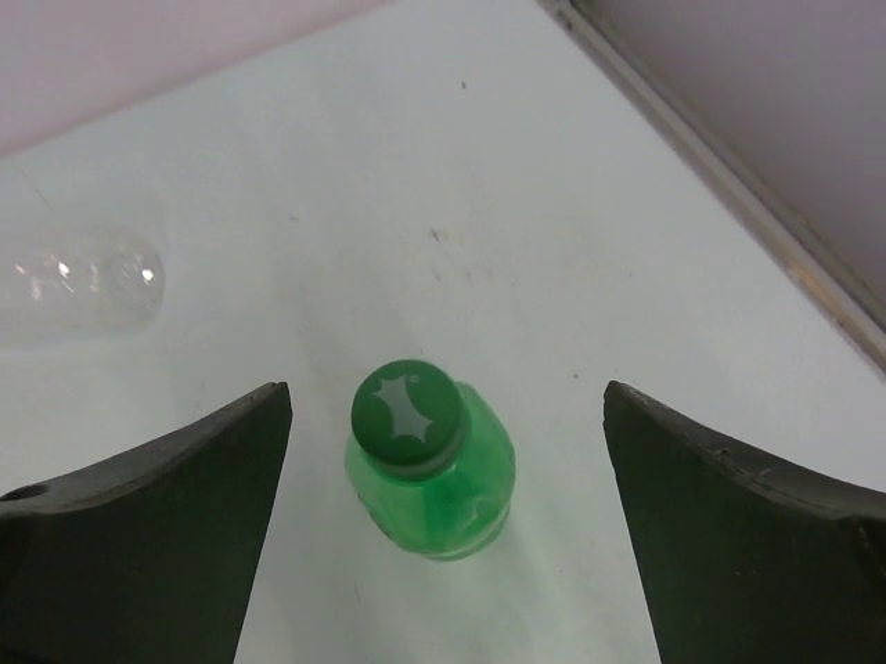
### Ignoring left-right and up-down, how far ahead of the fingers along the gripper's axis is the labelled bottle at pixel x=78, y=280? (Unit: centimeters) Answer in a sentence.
The remaining forward travel before the fingers are even with the labelled bottle at pixel x=78, y=280 is 16.0 centimeters.

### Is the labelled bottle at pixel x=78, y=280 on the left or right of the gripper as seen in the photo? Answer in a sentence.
With the gripper as reference, the labelled bottle at pixel x=78, y=280 sits to the left.

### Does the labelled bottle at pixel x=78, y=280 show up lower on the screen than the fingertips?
No.

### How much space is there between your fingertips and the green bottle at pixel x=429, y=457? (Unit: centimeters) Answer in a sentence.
The distance from the fingertips to the green bottle at pixel x=429, y=457 is 1.8 centimeters.

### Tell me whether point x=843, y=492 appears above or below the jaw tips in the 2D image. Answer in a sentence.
Point x=843, y=492 appears below the jaw tips in the 2D image.

